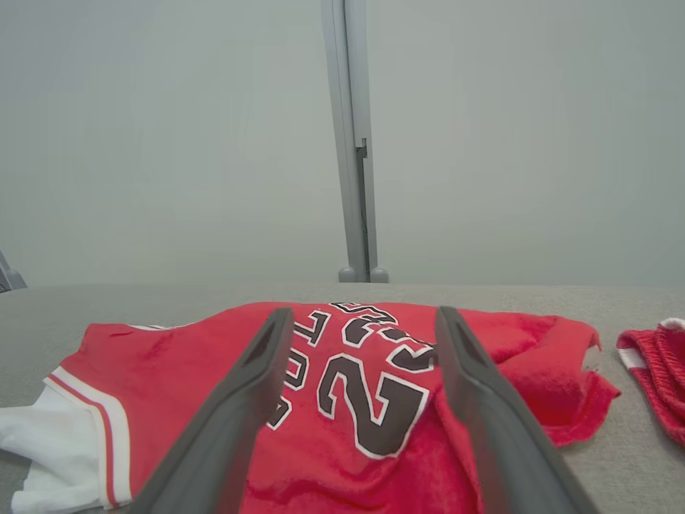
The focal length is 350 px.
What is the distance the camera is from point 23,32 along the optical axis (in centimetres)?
72.4

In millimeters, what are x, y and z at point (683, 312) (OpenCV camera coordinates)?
(328, 52, 313)

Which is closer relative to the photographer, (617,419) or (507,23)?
(617,419)

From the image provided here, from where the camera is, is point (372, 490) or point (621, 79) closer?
point (372, 490)

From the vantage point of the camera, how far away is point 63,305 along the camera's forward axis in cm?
46.7

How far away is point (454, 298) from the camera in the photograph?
0.381m

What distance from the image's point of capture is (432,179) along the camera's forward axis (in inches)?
26.09

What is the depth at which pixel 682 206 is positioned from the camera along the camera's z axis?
583 mm

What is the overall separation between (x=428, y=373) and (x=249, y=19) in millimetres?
685

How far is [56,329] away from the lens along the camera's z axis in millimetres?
398

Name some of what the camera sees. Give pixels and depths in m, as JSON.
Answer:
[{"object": "jersey", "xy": [359, 400], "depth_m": 0.194}]

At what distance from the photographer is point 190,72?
27.19 inches

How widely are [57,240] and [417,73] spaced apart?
0.934m

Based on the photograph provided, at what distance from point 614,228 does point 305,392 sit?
0.669m

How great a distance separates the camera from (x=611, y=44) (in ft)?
1.744

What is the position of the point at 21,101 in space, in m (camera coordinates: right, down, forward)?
(-0.691, -0.333, 0.781)

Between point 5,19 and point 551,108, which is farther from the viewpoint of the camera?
point 5,19

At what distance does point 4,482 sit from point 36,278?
3.244 ft
